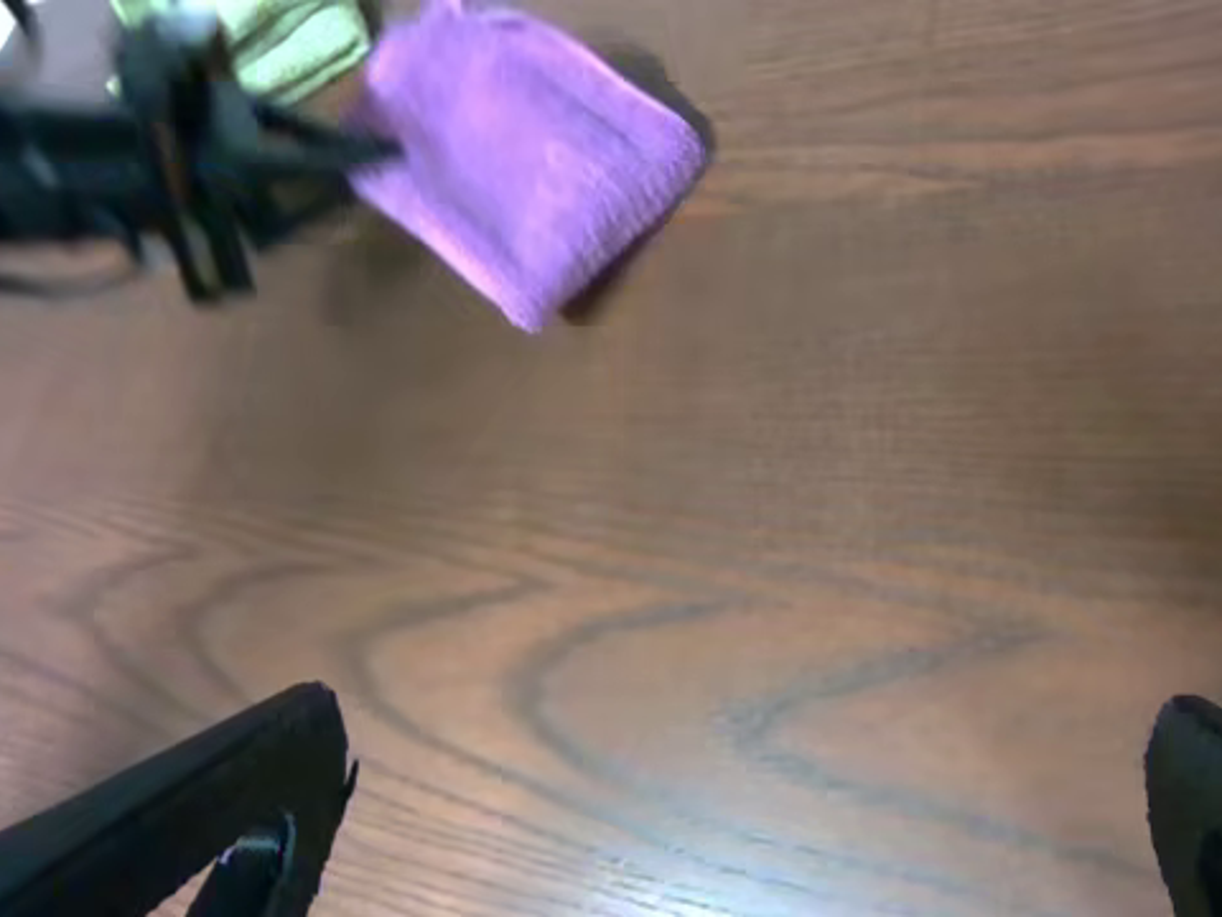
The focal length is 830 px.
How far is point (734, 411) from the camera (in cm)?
34.1
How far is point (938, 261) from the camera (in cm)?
33.3
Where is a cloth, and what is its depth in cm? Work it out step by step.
Pixel: (551, 164)
Endpoints: (426, 244), (586, 52)
Span in pixels = √((586 - 426)² + (244 - 52)²) = 250 px
Actual span ≈ 11.8 cm
Distance from the camera = focal length × actual span / span in pixels = 830 × 11.8 / 250 = 39.2 cm
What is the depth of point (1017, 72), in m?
0.353
